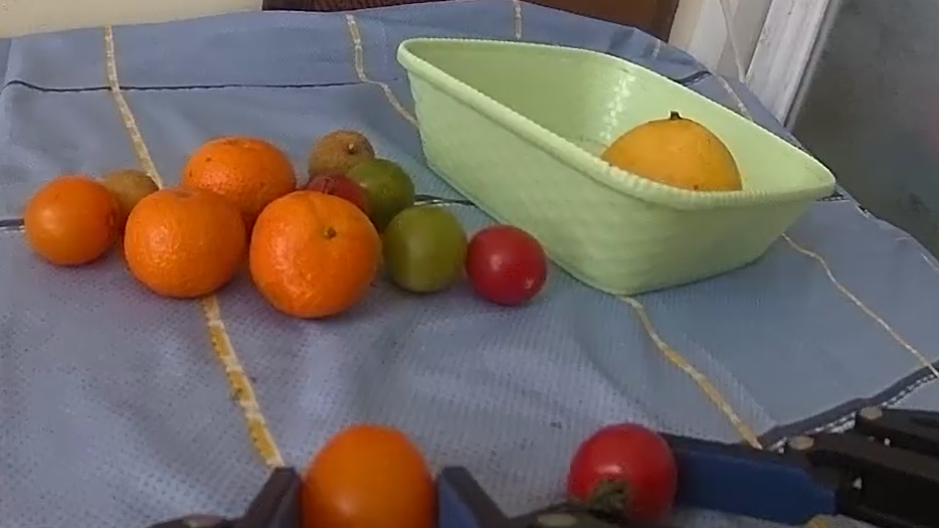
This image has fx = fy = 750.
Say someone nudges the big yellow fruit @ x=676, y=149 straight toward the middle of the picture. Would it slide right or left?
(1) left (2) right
1
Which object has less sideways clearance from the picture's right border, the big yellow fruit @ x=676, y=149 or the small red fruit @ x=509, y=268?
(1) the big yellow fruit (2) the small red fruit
1
